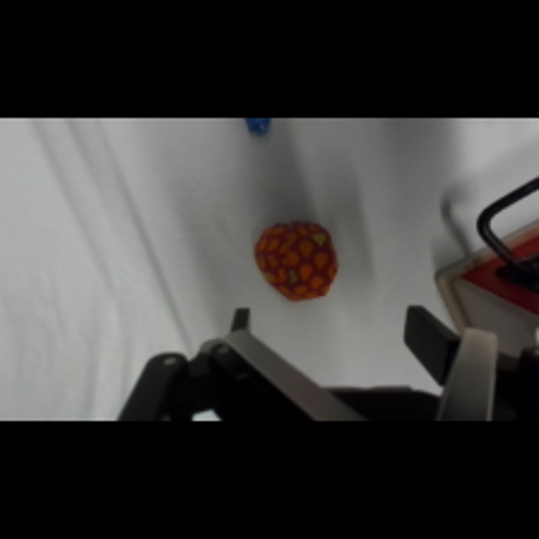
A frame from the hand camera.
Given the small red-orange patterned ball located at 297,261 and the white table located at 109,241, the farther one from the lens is the white table.
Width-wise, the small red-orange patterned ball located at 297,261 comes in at 6 cm.
